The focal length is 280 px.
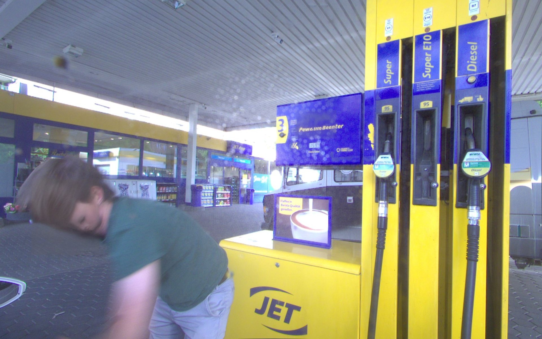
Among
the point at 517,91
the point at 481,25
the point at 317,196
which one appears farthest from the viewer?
the point at 317,196

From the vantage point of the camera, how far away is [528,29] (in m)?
1.08

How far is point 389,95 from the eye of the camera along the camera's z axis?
1139mm

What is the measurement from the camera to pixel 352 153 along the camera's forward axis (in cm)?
123

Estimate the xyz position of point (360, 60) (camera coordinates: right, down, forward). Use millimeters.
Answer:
(382, -470, 1189)

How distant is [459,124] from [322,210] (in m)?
4.64

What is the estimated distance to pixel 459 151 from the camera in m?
1.08

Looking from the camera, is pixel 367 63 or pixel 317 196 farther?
pixel 317 196

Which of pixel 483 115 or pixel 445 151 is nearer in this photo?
pixel 483 115

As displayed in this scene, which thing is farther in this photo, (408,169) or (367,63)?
(408,169)

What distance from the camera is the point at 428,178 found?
117cm

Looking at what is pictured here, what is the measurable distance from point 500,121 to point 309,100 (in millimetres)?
837

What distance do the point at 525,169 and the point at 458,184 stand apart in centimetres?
24

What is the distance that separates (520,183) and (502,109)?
1.05 feet

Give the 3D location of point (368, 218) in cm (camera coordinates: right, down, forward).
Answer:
(181, 79, 516)

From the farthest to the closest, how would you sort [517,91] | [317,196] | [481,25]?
[317,196]
[517,91]
[481,25]

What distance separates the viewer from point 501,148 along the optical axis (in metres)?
1.15

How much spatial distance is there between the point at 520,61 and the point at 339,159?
0.84m

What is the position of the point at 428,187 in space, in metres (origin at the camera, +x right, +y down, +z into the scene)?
(0.70, 0.05, 1.24)

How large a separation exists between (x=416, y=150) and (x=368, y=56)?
0.43 metres

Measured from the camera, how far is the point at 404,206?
4770 millimetres

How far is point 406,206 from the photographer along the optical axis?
4.76 m

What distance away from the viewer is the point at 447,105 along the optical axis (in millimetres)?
1241
